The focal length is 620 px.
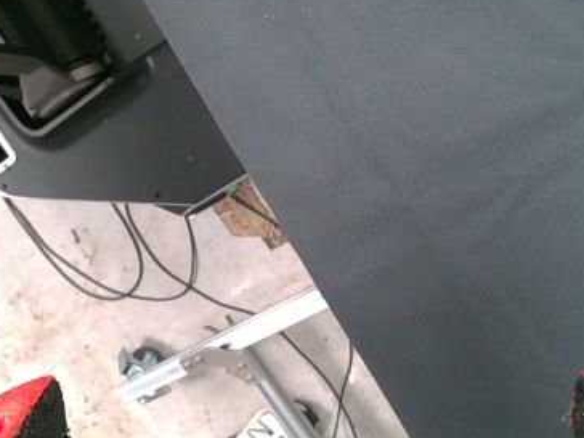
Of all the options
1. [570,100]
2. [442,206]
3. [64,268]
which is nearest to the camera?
[570,100]

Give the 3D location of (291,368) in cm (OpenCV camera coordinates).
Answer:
(-0.3, 34.0, 140.0)

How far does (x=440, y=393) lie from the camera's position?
261mm

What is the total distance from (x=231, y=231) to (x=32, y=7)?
2.103 ft

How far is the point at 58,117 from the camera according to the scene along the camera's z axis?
2.998ft

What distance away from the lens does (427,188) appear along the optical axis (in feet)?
0.77

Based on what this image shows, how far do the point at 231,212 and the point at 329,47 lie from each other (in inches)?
42.81

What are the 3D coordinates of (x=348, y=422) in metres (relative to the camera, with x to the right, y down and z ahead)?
(0.131, 0.471, 1.417)

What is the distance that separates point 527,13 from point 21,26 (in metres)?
0.75

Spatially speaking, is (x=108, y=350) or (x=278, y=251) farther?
(x=108, y=350)

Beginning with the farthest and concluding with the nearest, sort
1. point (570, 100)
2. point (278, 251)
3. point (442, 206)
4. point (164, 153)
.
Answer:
point (278, 251), point (164, 153), point (442, 206), point (570, 100)

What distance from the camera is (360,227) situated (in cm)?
24.6

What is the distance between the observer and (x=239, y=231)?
1316 millimetres

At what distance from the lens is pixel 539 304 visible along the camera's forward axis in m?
0.24

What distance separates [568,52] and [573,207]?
0.05 meters

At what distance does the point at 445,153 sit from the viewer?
23.0 centimetres

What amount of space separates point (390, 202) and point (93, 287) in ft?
4.53

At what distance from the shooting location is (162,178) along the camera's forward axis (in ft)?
3.11

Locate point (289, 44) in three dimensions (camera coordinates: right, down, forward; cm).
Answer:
(-0.1, -6.4, 23.0)

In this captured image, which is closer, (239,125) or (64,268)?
(239,125)

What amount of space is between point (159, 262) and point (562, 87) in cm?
128.3

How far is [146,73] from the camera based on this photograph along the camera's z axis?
2.963 feet

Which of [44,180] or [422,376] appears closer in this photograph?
[422,376]
